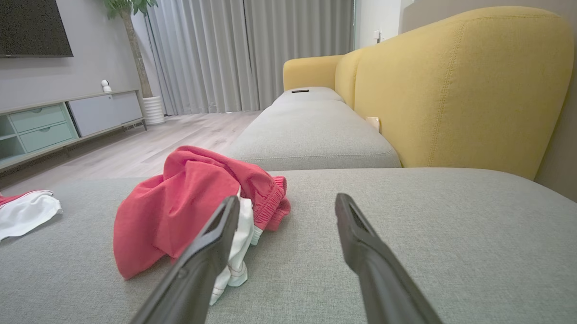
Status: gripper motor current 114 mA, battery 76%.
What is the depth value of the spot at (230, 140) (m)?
2.246 metres
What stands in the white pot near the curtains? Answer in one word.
Plant
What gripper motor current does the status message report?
The gripper motor current is 114 mA.
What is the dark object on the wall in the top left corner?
It looks like a flat-screen TV.
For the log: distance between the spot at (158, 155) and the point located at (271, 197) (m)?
1.983 metres
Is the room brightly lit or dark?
The room is brightly and evenly lit.
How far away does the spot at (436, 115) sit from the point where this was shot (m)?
0.586 metres
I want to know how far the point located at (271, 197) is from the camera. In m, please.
0.268 metres
